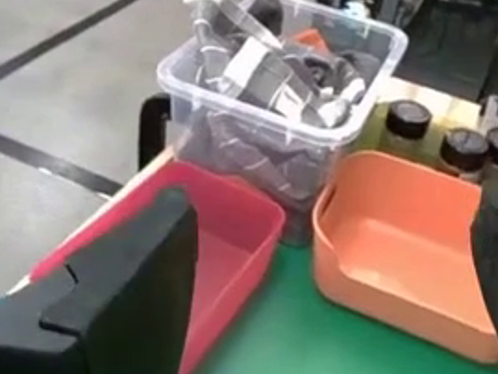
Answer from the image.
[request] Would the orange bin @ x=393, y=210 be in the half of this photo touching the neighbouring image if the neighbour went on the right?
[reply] yes
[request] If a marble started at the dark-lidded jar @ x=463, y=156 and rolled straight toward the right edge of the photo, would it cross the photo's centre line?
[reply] no
